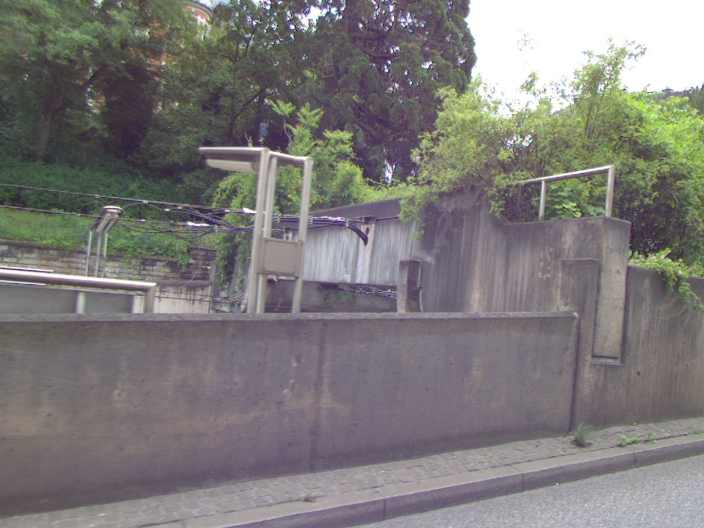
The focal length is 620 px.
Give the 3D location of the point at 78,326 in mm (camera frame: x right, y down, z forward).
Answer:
(-1536, 338, 3553)

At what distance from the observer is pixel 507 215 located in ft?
23.2

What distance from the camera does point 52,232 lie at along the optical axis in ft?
71.6

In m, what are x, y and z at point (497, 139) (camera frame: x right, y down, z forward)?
(1.77, -1.45, 7.47)

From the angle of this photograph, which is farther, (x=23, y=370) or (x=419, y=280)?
(x=419, y=280)

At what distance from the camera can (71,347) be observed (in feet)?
11.6

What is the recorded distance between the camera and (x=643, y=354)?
597 centimetres

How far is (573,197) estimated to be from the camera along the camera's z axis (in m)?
6.92

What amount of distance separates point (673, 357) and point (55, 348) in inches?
221

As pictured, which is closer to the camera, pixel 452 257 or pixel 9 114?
pixel 452 257

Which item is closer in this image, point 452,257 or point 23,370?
point 23,370

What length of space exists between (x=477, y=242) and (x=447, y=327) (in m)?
2.43

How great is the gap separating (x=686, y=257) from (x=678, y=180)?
1045 mm

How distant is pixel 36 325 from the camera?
11.4 ft

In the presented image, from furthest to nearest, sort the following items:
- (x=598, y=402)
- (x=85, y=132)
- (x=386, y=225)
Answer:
1. (x=85, y=132)
2. (x=386, y=225)
3. (x=598, y=402)

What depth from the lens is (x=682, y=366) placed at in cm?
632

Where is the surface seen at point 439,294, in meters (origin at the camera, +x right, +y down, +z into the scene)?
(1.08, 0.36, 7.57)

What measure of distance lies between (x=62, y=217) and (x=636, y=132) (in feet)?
69.3

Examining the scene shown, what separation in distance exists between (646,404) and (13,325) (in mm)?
5464

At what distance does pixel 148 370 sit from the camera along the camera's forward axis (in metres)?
3.76

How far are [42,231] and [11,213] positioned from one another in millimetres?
1595

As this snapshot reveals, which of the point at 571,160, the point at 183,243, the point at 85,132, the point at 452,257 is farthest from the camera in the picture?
the point at 85,132

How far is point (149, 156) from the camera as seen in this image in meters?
29.5
